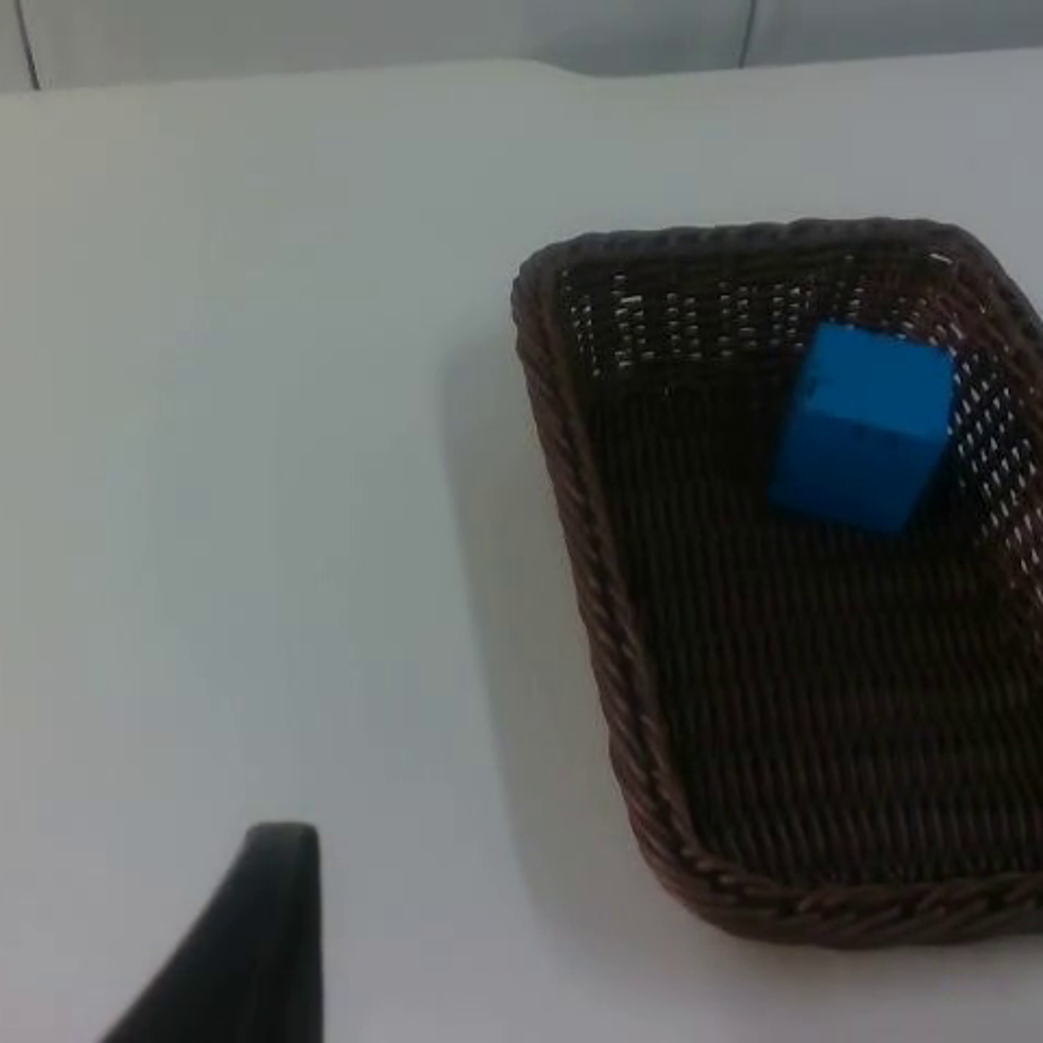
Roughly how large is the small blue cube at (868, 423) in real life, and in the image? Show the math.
Real size ≈ 6.9 cm
Edge pixels: (844, 523), (890, 337)
Size in pixels = √((890 - 844)² + (523 - 337)²) = 192 px
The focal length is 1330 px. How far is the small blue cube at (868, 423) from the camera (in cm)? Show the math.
Distance = focal length × real size / size in pixels = 1330 × 6.9 / 192 = 47.8 cm
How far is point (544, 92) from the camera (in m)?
0.727
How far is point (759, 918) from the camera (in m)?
0.351
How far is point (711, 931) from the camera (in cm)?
41.2
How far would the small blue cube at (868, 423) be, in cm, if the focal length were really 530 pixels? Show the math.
Distance = focal length × real size / size in pixels = 530 × 6.9 / 192 = 19.0 cm
